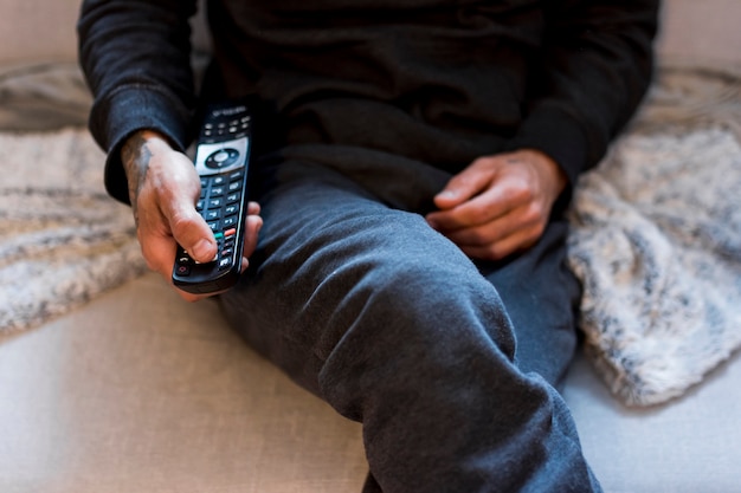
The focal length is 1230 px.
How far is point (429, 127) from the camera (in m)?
1.25
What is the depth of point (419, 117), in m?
1.27
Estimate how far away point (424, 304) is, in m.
0.97
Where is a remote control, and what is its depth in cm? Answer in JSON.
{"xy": [220, 199], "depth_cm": 113.4}
